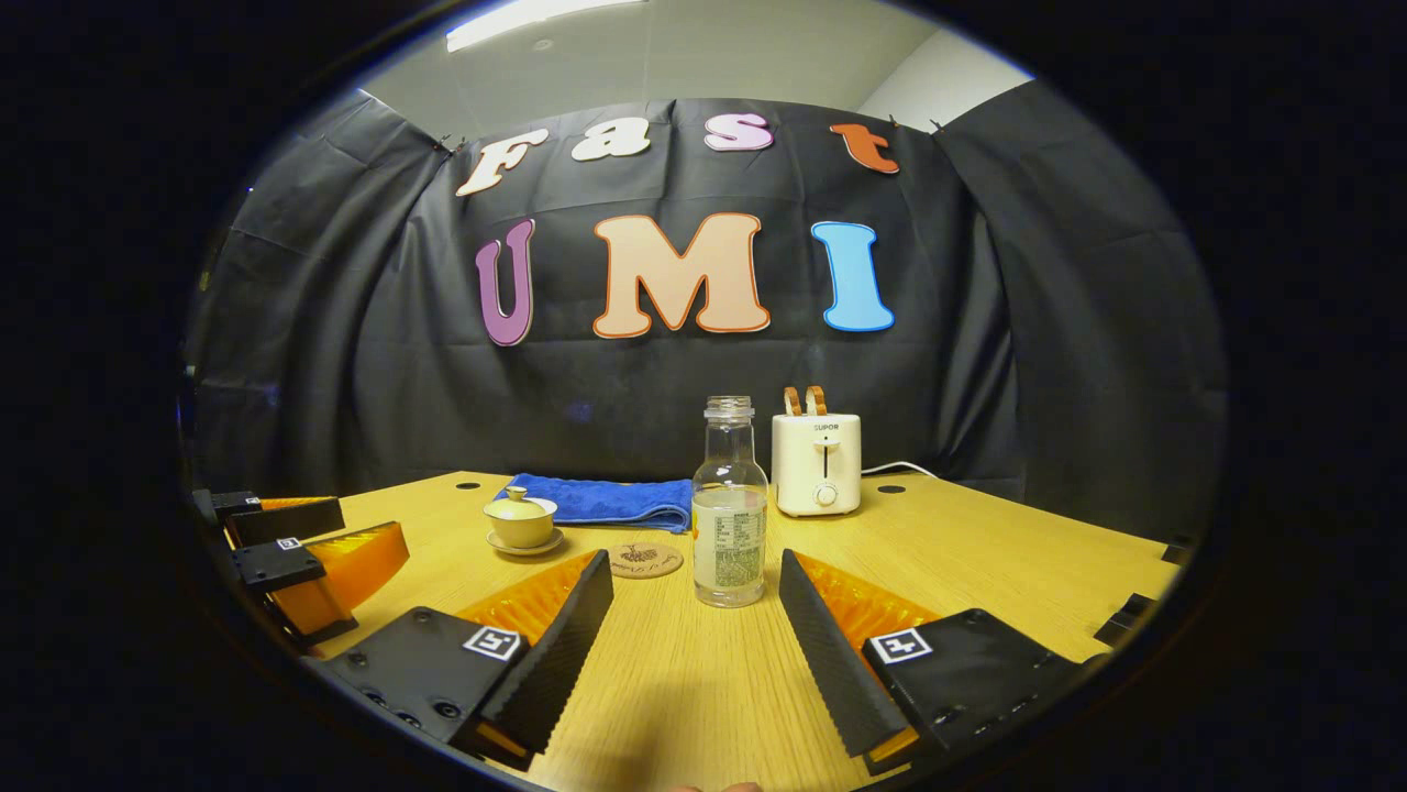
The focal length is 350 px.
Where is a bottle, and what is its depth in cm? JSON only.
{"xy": [729, 504], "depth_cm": 26.1}
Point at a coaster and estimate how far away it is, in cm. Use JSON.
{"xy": [646, 561], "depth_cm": 36.2}
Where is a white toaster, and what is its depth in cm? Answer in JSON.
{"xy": [816, 463], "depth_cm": 49.4}
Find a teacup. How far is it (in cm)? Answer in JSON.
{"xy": [519, 520], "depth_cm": 32.5}
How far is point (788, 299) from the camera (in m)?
0.723
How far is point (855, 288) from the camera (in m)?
0.714
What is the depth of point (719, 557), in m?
0.261
